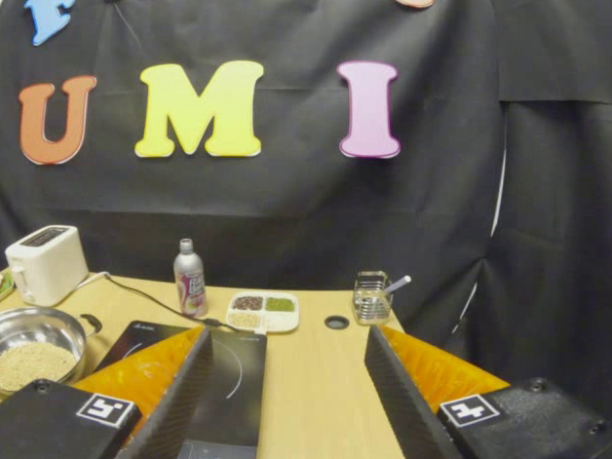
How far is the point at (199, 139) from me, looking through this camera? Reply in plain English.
The distance from the camera to the point at (199, 139) comes out to 30.9 inches.

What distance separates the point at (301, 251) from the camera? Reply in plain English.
The point at (301, 251) has a depth from the camera of 34.9 inches.

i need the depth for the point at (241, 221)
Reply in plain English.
The point at (241, 221) appears at a camera distance of 33.4 inches.

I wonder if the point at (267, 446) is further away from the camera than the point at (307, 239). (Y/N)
N

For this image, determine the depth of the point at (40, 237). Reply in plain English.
Looking through the camera, the point at (40, 237) is about 23.5 inches away.

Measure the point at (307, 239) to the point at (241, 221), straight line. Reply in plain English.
The actual distance between the point at (307, 239) and the point at (241, 221) is close to 7.5 inches.

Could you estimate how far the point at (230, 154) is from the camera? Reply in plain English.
Along the camera's viewing axis, the point at (230, 154) is 31.8 inches out.

